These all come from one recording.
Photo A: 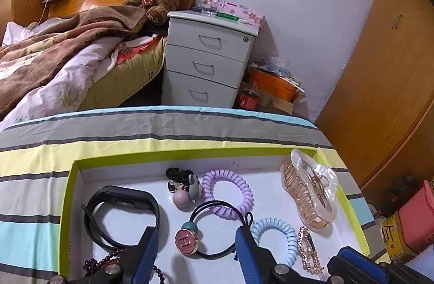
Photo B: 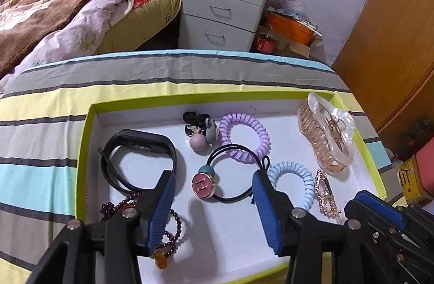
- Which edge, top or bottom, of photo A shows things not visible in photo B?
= top
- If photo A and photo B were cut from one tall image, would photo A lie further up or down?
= up
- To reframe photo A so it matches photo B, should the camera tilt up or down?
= down
